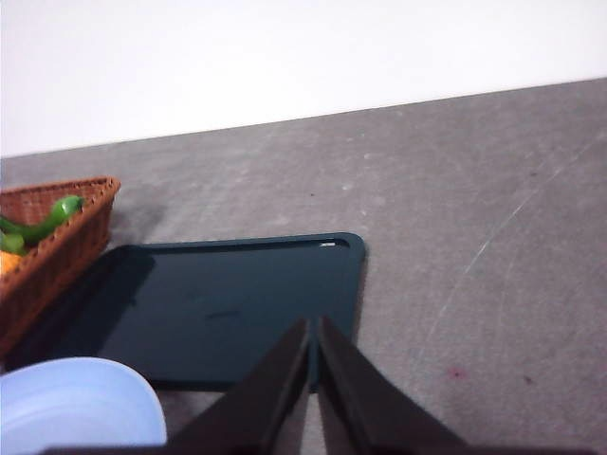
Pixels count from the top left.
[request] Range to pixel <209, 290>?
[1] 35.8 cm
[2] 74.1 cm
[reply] [1] 35.8 cm
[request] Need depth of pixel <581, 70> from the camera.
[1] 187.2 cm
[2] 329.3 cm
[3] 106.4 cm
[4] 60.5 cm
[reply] [4] 60.5 cm
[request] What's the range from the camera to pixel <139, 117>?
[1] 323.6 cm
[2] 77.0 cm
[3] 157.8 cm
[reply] [2] 77.0 cm
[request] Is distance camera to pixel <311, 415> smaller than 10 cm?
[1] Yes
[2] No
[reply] [2] No
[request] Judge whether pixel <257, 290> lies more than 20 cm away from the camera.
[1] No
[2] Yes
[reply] [2] Yes
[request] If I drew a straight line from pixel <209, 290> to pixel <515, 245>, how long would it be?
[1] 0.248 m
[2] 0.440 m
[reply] [1] 0.248 m
